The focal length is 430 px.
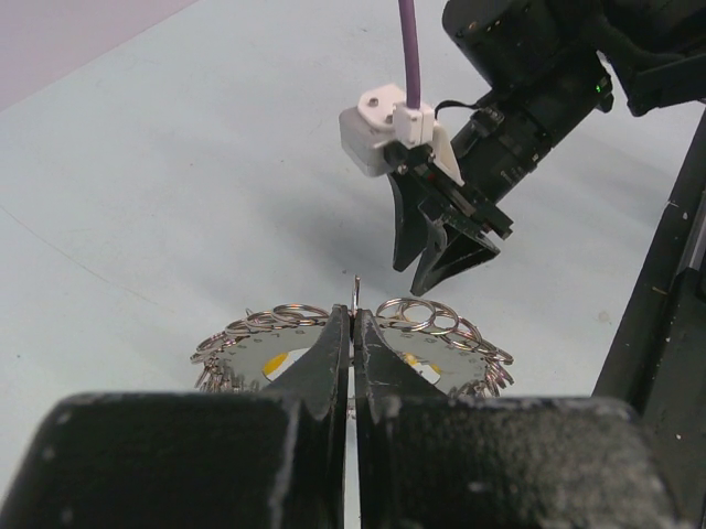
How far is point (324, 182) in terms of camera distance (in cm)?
48.8

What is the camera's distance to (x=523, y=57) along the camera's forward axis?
0.842ft

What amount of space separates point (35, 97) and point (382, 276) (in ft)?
1.550

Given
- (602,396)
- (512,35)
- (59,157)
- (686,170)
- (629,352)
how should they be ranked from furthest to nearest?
1. (686,170)
2. (59,157)
3. (629,352)
4. (602,396)
5. (512,35)

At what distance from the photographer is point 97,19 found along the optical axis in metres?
0.531

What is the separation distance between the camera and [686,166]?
543 millimetres

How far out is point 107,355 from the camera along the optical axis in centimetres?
37.0

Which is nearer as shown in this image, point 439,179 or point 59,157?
point 439,179

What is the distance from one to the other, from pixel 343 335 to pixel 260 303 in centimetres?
30.3

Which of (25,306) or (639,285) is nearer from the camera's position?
(25,306)

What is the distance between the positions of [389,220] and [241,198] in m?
0.163

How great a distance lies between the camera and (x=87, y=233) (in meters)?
0.431

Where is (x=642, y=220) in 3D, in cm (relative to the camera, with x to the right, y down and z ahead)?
(32.8, -5.4, 49.0)

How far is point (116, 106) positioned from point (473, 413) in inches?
23.95

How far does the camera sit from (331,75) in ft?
1.907

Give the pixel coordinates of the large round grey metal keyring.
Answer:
(436, 355)

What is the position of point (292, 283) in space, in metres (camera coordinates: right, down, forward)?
(-0.062, 0.016, 0.419)

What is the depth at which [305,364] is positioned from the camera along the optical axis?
9.5cm
